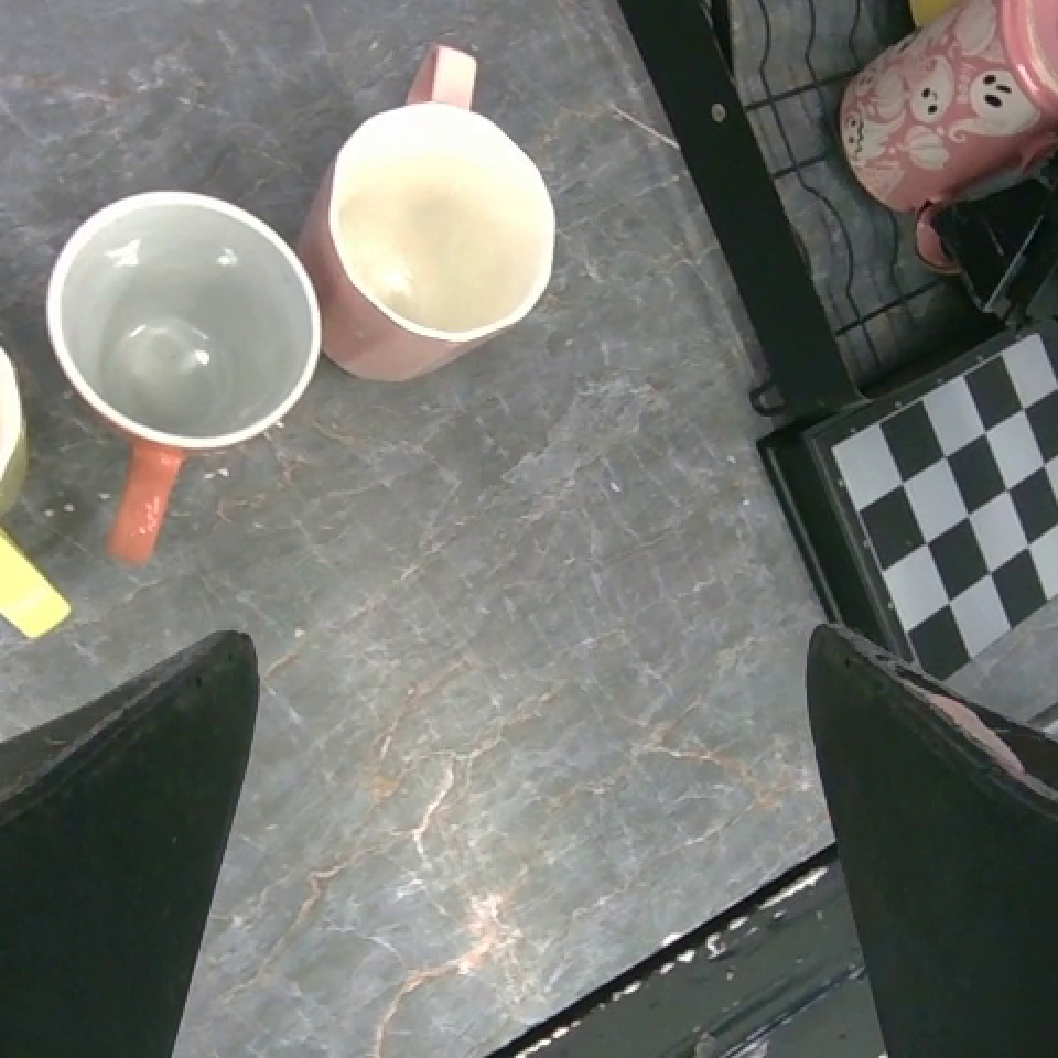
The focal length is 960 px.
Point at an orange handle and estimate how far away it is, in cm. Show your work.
Position in the image: (157, 461)
Edge pixels: (131, 560), (160, 445)
Span in the image = √((160 − 131)² + (560 − 445)²) = 119 px
Physical span ≈ 3.9 cm
Distance from the camera = focal length × physical span ÷ span in the image = 960 × 3.9 ÷ 119 = 31.5 cm
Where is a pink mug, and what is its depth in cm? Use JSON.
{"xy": [962, 104], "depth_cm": 45.6}
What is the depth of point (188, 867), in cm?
11.9
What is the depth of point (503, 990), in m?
0.437
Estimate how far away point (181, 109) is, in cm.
40.0
